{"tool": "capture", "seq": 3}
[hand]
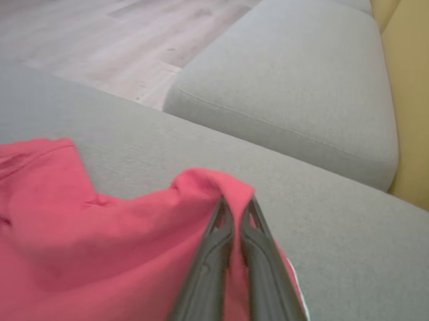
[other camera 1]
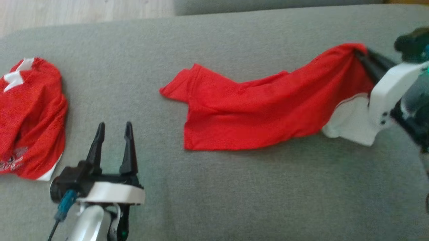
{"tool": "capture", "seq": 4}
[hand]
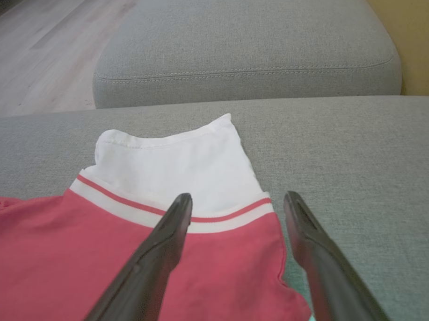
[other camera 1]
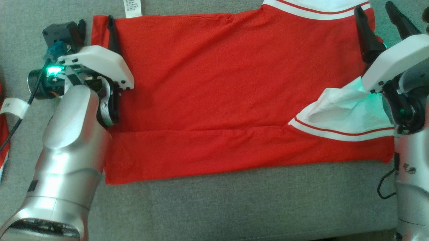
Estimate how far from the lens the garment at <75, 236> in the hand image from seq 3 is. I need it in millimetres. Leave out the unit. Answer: 200
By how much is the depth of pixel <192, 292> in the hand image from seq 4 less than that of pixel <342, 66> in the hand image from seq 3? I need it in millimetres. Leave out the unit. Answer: 499
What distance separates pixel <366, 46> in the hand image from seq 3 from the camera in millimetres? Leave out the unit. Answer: 777
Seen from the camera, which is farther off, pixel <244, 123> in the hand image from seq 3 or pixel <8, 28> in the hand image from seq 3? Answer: pixel <8, 28> in the hand image from seq 3
